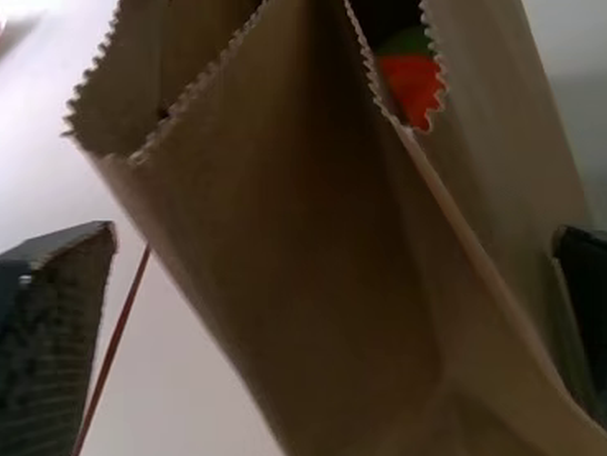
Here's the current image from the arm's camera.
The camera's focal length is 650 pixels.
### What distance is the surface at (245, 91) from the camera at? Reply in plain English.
In camera coordinates, the surface at (245, 91) has a depth of 79 millimeters.

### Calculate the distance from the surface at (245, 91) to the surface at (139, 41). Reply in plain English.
The surface at (245, 91) and the surface at (139, 41) sit about 17 millimeters from each other.

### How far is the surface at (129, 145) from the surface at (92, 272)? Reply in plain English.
The real-world distance between the surface at (129, 145) and the surface at (92, 272) is approximately 25 millimeters.

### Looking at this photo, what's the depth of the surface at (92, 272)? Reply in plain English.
The distance between the lens and the surface at (92, 272) is 89 millimeters.

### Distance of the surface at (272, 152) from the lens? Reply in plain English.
The camera depth at the surface at (272, 152) is 85 millimeters.

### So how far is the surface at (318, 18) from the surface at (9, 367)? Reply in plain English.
A string stretched from the surface at (318, 18) to the surface at (9, 367) would measure 61 millimeters.

